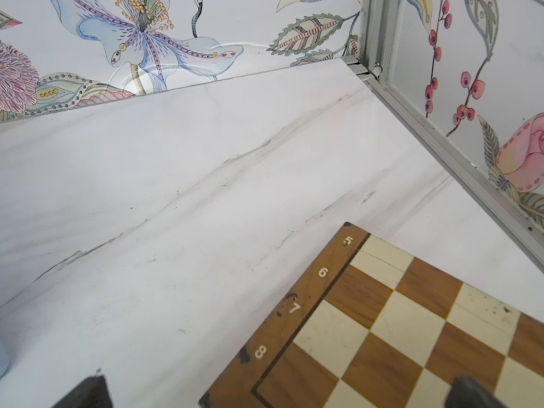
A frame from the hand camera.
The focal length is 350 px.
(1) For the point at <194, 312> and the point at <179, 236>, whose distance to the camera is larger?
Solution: point at <179, 236>
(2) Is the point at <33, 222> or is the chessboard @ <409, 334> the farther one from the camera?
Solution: point at <33, 222>
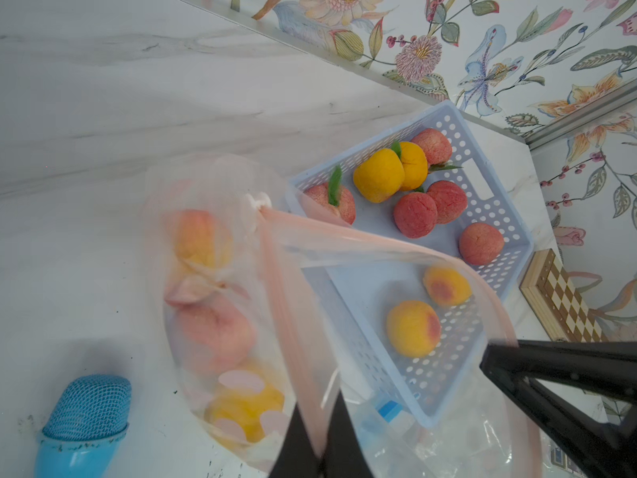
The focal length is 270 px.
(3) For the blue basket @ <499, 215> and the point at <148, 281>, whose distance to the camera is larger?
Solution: blue basket @ <499, 215>
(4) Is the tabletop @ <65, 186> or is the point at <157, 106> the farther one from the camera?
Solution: point at <157, 106>
